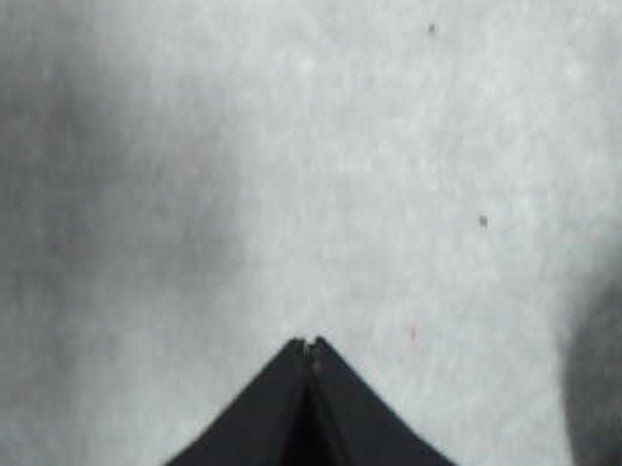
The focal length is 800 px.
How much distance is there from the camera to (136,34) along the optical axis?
0.809 feet

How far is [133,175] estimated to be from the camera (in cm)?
23.7

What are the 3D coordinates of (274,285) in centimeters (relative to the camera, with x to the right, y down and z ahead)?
(-1.1, 1.6, 24.6)

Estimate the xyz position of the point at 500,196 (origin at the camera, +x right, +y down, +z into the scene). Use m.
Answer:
(0.068, -0.013, 0.286)

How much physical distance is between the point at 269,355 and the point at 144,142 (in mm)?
75

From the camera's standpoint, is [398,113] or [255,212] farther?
[398,113]

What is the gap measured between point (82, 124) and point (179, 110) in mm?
30

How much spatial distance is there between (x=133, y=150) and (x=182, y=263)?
0.037 metres

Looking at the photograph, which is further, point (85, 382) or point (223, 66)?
point (223, 66)

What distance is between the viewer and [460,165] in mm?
282

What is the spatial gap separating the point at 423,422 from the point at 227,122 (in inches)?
4.45

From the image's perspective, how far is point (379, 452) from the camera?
93mm

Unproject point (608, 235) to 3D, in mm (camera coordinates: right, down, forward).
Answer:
(111, 1, 300)

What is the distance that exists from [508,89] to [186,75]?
0.122 m

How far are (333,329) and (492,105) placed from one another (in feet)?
0.349

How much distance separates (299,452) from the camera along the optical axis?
4.35 inches

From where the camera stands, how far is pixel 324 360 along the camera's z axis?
0.395 feet

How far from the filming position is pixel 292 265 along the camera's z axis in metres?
0.250

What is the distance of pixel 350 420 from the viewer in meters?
0.100

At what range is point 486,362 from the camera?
269 mm

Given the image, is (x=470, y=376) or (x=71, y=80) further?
(x=470, y=376)

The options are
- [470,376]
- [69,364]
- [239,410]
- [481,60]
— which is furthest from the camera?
[481,60]

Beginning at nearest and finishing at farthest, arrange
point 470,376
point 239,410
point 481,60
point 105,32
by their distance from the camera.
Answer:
point 239,410 → point 105,32 → point 470,376 → point 481,60
